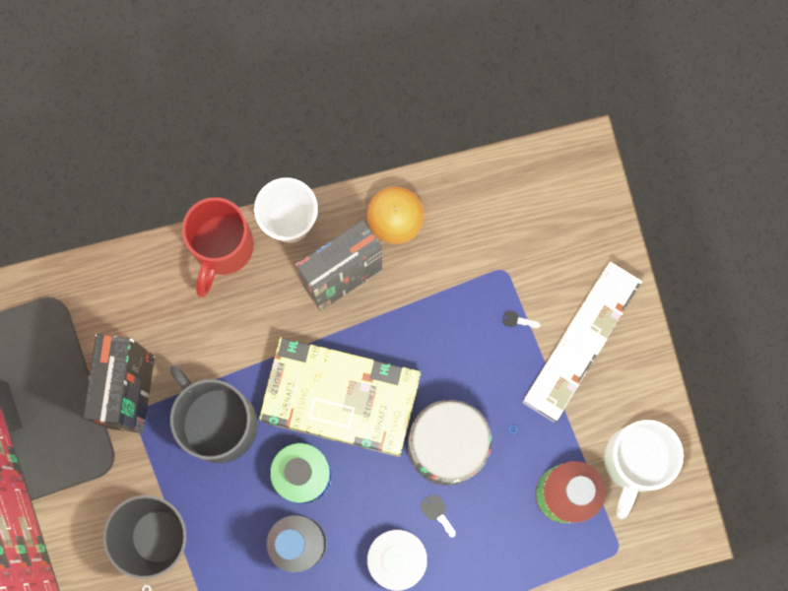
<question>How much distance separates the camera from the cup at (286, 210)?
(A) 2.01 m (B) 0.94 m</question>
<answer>A</answer>
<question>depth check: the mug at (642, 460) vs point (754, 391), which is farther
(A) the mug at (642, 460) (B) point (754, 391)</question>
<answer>B</answer>
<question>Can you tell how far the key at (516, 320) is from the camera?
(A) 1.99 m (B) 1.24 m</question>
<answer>A</answer>
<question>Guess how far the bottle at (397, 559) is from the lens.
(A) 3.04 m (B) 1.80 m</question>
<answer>B</answer>
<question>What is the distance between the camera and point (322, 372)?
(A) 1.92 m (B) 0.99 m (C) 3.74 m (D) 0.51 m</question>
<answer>A</answer>
